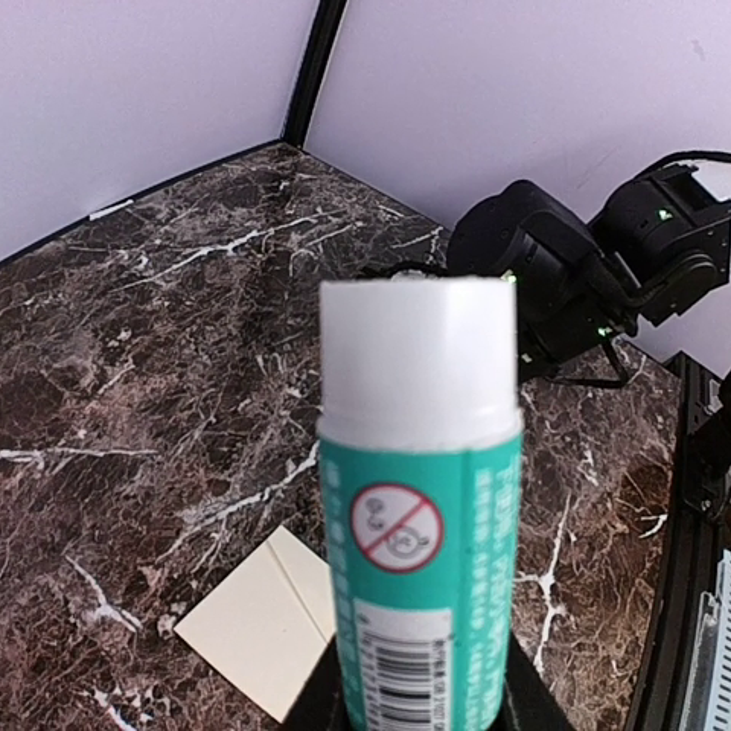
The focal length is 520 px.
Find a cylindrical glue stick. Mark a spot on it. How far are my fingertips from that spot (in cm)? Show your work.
Where the fingertips would meet: at (423, 645), depth ≈ 9.2 cm
Cylindrical glue stick: at (421, 418), depth ≈ 5.0 cm
Ahead = object depth - fingertip depth = 5.0 - 9.2 = -4.2 cm
Right of the fingertips ≈ -0.1 cm
Down from the fingertips ≈ -4.9 cm
Distance = √(ahead² + right² + down²) = √((-4.2)² + (-0.1)² + (-4.9)²) = 6.5 cm
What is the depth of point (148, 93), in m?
0.500
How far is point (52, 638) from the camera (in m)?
0.242
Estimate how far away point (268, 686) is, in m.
0.276
